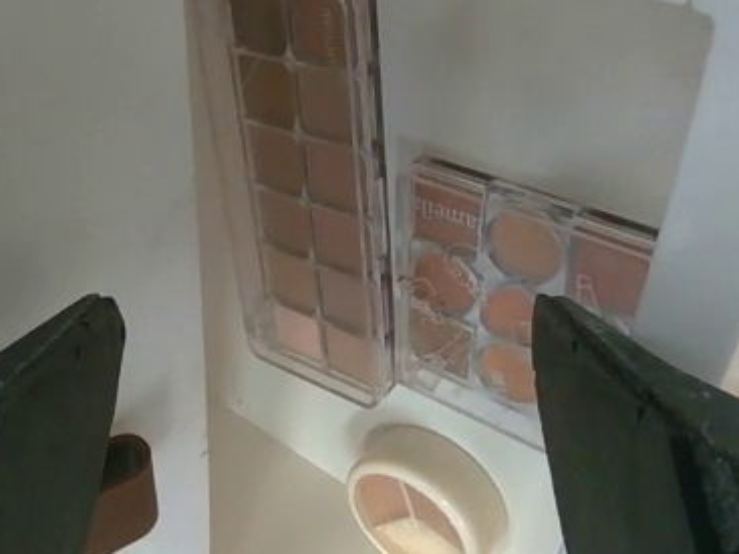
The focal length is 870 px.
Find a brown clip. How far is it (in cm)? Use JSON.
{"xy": [125, 512], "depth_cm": 17.4}
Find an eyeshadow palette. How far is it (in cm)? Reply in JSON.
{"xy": [498, 244], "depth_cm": 21.2}
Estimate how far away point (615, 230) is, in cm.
19.6
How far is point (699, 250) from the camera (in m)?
0.112
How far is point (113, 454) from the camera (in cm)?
17.8
